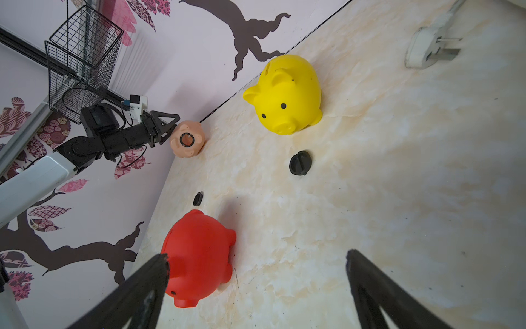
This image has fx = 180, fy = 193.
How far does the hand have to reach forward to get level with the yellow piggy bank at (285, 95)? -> 19.4 cm
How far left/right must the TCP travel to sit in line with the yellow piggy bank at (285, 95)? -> right: 3.7 cm
